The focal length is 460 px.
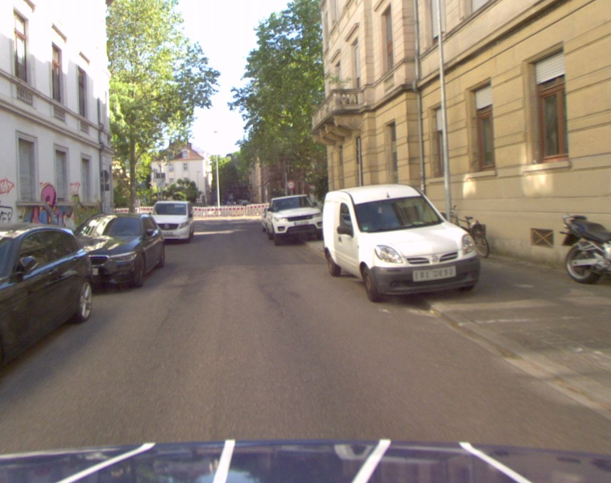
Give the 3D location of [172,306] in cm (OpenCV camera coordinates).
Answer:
(-232, 111, 764)

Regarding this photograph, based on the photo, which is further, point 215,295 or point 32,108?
point 32,108

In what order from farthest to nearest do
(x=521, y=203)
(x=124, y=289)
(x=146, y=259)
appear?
(x=521, y=203) > (x=146, y=259) > (x=124, y=289)

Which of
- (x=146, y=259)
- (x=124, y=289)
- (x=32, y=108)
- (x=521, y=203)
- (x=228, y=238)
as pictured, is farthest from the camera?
(x=228, y=238)

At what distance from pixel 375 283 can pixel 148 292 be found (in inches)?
183

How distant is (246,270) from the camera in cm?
1142

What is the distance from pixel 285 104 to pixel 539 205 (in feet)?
77.9

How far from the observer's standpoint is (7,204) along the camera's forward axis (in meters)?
11.0

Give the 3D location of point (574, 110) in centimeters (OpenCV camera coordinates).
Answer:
(444, -224, 853)

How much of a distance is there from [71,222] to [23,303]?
13.0 m

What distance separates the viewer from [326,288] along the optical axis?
909cm

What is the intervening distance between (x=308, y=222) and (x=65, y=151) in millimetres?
9111

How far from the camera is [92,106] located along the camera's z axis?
1840 cm

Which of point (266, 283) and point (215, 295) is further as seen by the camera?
point (266, 283)

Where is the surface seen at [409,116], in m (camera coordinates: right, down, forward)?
(3.06, -3.87, 14.60)

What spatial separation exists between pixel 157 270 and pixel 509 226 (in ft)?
26.8

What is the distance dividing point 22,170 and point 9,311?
33.6 feet

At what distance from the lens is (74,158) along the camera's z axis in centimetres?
1611

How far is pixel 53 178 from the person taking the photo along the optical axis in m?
14.1

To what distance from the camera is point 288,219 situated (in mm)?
16892

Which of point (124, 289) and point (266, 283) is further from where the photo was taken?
point (266, 283)

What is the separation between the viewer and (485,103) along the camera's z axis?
11.6 metres

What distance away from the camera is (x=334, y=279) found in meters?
9.76
